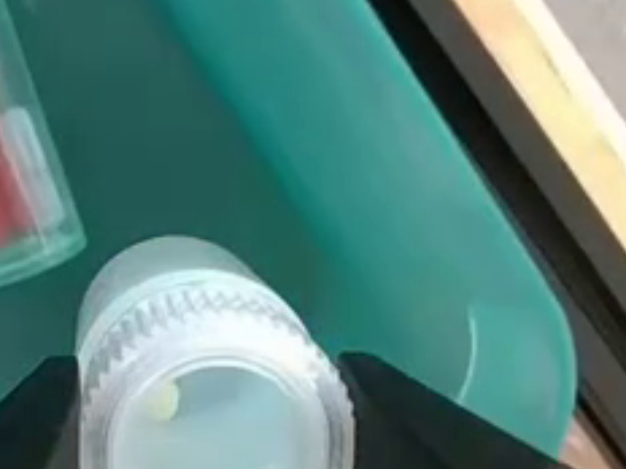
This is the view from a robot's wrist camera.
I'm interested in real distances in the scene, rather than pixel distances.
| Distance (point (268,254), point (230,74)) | 0.033 meters |
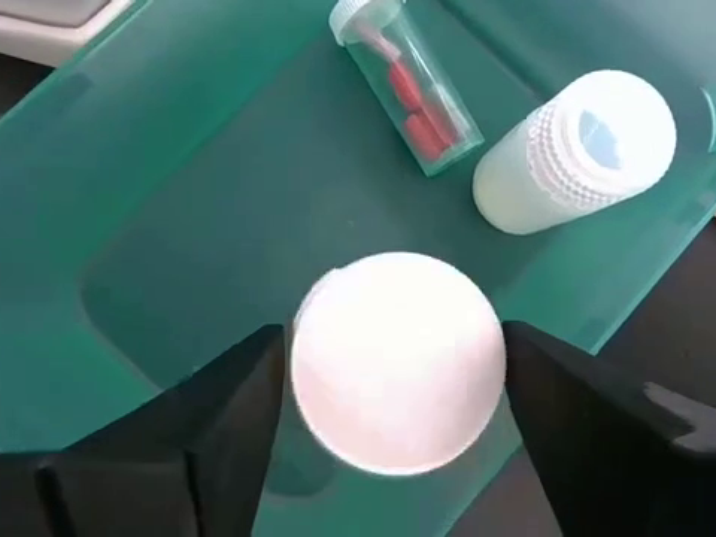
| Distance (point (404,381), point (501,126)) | 0.115 meters |
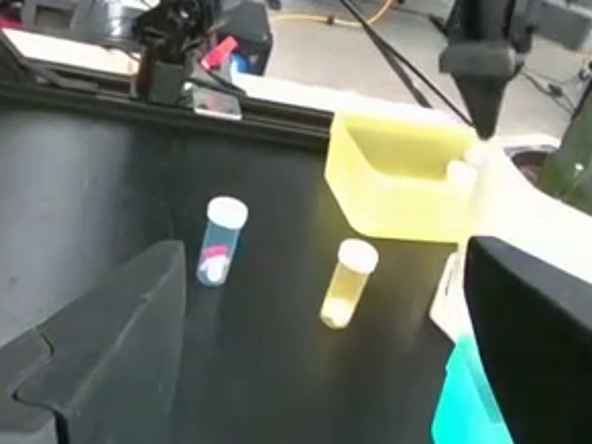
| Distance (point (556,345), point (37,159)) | 0.528 meters |
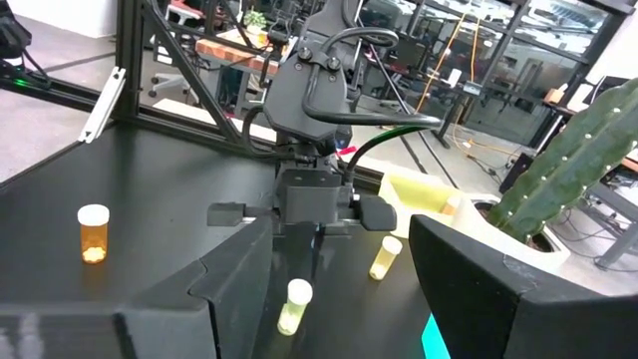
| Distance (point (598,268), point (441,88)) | 2.562 meters |
